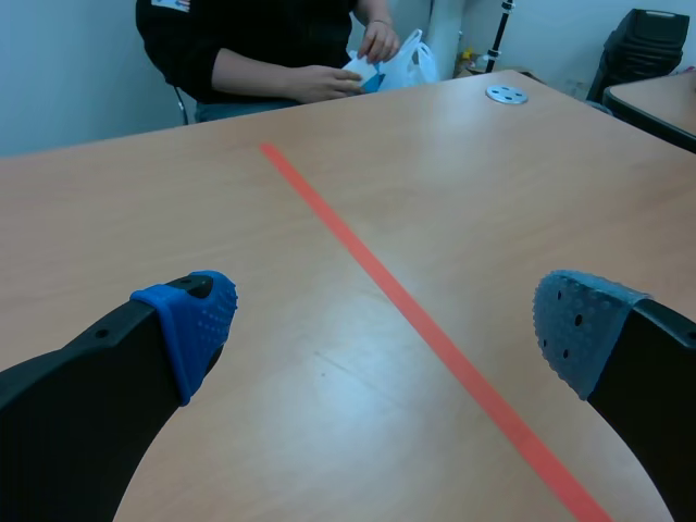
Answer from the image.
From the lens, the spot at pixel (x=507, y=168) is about twenty-three inches away.
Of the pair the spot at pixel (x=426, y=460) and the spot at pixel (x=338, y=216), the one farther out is the spot at pixel (x=338, y=216).
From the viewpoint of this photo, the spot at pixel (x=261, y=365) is thirteen inches away.
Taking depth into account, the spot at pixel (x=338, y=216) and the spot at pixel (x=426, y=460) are eleven inches apart.
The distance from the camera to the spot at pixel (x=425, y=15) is ninety-three inches.
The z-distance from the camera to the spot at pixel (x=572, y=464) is twelve inches.
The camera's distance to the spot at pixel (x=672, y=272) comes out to eighteen inches.
